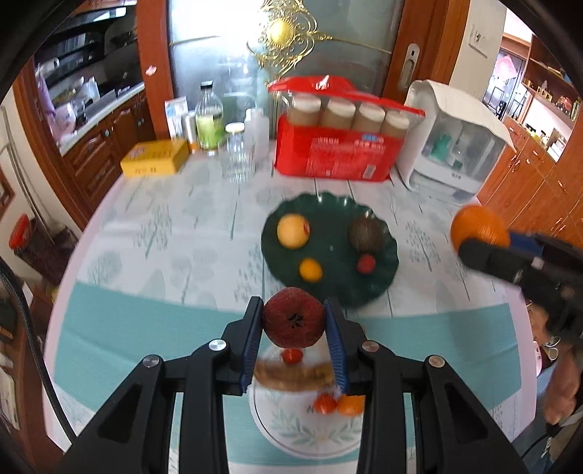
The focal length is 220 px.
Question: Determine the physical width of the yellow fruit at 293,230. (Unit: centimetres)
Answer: 5.3 cm.

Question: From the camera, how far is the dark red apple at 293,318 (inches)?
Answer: 4.1 in.

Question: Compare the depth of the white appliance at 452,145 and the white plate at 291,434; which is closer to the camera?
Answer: The white plate.

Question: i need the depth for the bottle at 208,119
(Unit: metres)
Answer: 0.457 m.

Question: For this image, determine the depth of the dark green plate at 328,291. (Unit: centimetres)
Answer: 34.0 cm.

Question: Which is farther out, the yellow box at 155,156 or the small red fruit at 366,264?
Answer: The yellow box.

